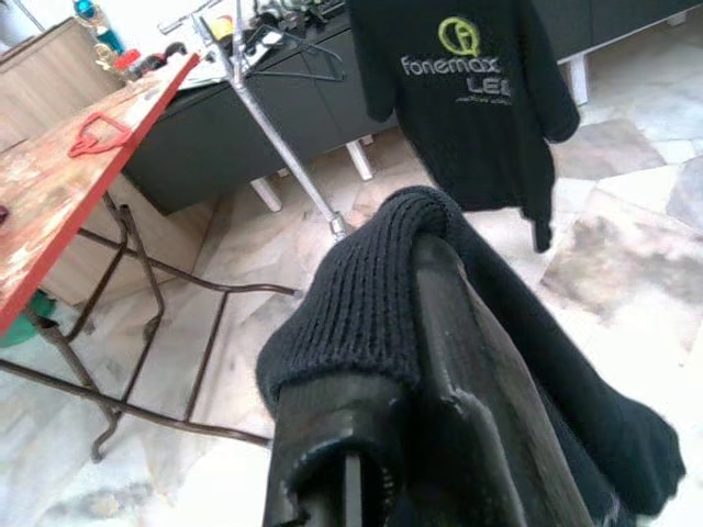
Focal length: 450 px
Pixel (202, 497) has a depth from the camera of 1.06 metres.
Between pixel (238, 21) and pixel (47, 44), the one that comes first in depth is pixel (238, 21).
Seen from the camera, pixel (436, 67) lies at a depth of 0.80 metres.
